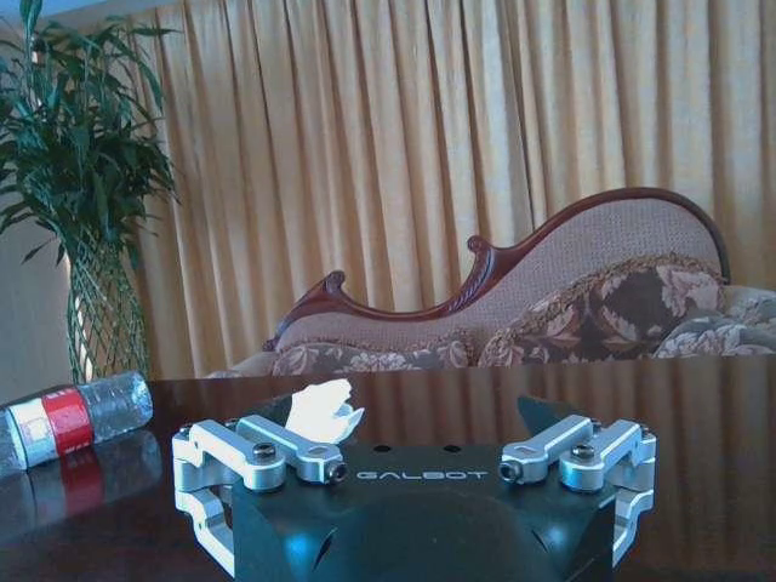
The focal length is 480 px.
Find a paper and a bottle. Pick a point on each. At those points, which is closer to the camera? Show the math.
Paper: pixel (321, 408), depth: about 41.1 cm
Bottle: pixel (73, 418), depth: about 45.5 cm
Compare the depths: 41.1 < 45.5
Closer: paper
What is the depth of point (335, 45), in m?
2.303
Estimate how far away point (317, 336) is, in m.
1.811
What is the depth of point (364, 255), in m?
2.397
